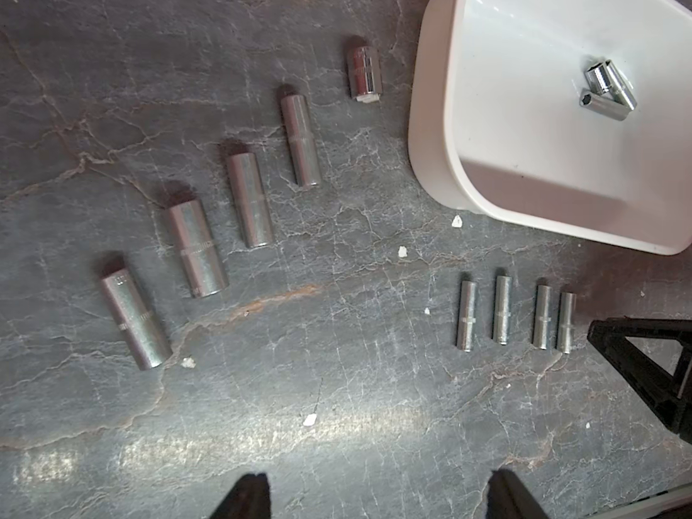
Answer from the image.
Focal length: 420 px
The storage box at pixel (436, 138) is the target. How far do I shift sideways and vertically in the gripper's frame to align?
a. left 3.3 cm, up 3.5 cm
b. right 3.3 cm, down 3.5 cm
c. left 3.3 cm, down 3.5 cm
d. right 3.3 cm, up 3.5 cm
d
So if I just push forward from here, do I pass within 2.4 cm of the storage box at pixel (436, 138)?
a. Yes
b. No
b
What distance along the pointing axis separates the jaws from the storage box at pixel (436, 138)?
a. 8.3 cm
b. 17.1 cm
b
